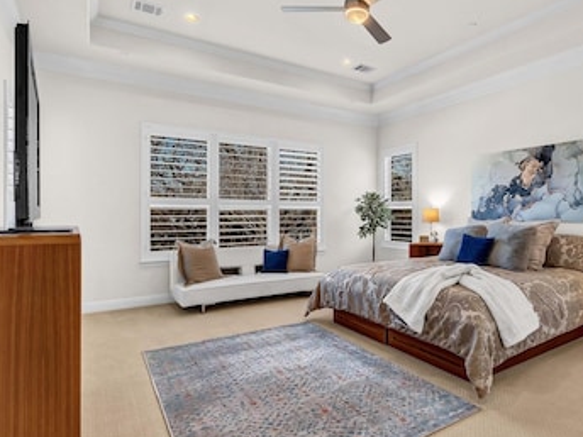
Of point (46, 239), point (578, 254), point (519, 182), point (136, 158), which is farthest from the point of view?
point (136, 158)

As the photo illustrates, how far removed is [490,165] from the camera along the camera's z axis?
5074mm

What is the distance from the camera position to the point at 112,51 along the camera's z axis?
4939 millimetres

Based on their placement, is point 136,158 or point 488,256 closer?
point 488,256

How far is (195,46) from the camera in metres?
5.13

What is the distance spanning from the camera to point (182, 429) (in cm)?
242

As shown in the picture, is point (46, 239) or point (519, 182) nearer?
point (46, 239)

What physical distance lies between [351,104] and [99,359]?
471 centimetres

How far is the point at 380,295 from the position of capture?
3.53 meters

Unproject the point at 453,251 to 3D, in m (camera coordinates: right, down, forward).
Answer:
(1.92, 0.39, 4.59)

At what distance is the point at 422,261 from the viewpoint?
4438 mm

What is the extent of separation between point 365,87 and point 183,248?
3513 mm

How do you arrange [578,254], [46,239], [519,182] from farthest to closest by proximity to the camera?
[519,182] > [578,254] > [46,239]

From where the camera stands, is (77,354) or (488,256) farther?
(488,256)

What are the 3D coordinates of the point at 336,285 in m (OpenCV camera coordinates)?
(0.49, 0.68, 4.19)

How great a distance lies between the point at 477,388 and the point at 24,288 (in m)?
2.43

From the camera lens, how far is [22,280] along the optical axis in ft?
5.97

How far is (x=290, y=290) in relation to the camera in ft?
18.5

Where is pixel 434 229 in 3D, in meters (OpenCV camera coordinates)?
(2.21, 0.17, 6.00)

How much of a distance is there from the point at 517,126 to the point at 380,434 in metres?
4.20

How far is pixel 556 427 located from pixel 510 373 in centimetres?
76

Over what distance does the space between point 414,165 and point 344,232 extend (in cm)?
162

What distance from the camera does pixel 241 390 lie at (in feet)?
9.39
